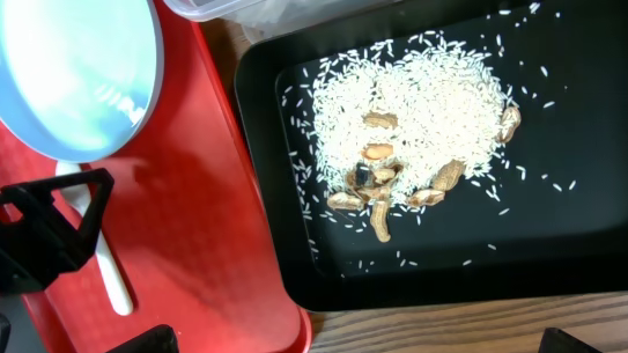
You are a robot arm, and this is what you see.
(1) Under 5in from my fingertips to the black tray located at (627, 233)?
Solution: no
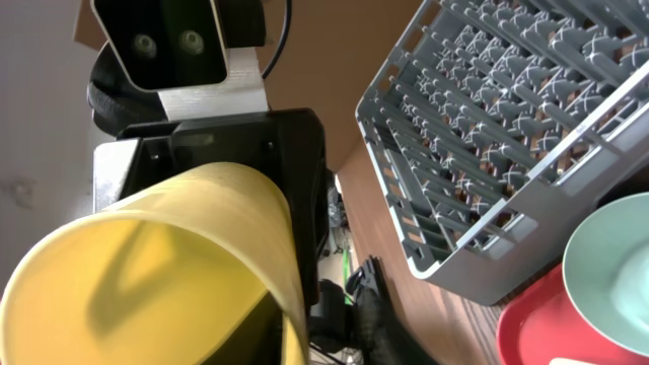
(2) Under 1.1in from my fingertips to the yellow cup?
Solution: no
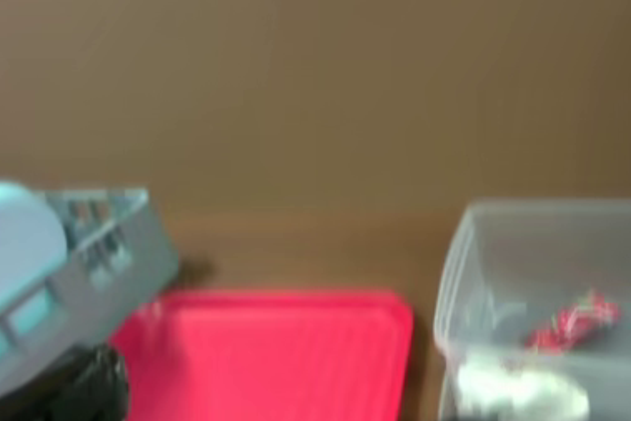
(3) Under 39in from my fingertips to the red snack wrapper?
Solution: yes
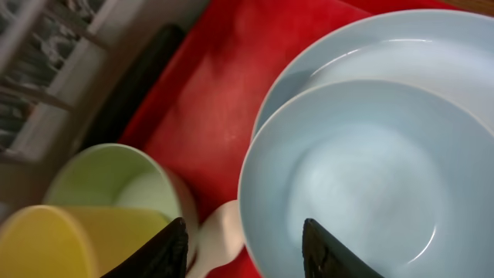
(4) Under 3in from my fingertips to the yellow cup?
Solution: no
